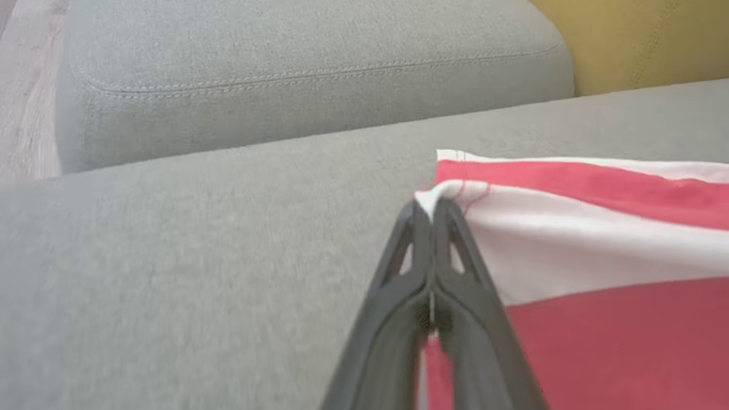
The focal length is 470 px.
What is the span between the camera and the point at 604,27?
53.4 centimetres

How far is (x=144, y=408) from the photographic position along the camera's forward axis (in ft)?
0.60

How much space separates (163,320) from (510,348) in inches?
6.98

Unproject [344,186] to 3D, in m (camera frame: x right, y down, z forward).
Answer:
(-0.011, -0.011, 0.273)

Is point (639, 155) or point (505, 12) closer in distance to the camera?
point (639, 155)

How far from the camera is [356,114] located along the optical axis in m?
0.46

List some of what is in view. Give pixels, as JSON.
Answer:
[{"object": "white band", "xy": [675, 253]}]

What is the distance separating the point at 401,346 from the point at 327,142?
250mm

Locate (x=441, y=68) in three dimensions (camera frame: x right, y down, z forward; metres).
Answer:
(0.081, -0.143, 0.471)

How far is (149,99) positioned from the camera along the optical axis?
40.7 centimetres

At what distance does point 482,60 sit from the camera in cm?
48.5

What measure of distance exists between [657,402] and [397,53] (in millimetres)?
379

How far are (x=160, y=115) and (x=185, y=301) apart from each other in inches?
9.68

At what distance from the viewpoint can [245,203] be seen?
264 mm

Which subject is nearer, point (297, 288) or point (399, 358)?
point (399, 358)

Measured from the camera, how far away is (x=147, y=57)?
419mm

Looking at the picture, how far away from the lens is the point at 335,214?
0.26m

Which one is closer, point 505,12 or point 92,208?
point 92,208
